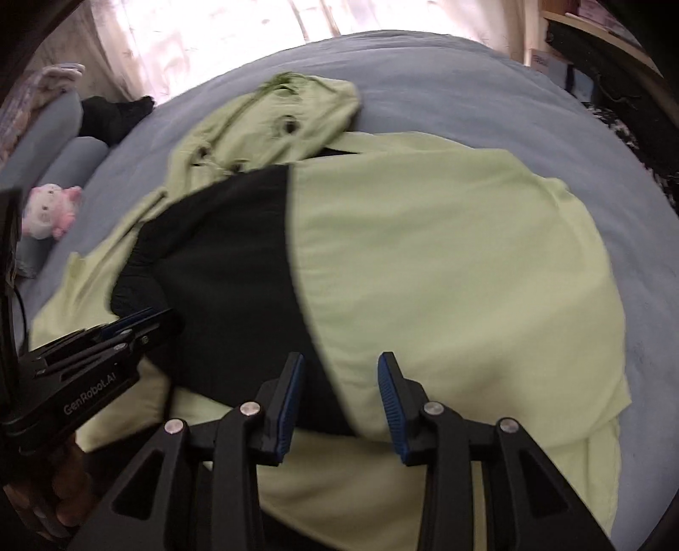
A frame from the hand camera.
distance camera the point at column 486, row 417 99 mm
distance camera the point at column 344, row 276 157 mm
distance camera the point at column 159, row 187 273 mm
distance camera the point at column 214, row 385 135 mm
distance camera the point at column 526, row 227 143 mm
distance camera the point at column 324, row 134 228 mm
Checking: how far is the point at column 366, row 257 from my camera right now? 161 mm
